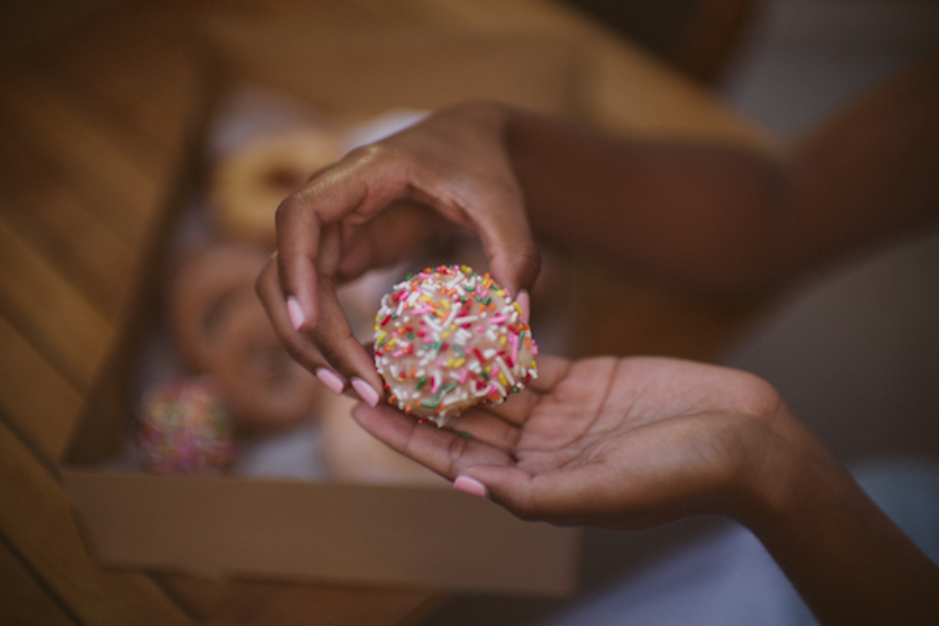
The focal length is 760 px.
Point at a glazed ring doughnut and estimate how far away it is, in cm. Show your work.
Location: (259, 373)
Edges: (230, 304), (287, 428)
Size in pixels = √((287 - 230)² + (428 - 304)²) = 136 px
True size ≈ 7.0 cm
Depth = focal length · true size / size in pixels = 760 · 7.0 / 136 = 39.1 cm
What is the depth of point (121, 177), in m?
0.429
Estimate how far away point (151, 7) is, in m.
0.504
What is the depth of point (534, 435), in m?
0.280
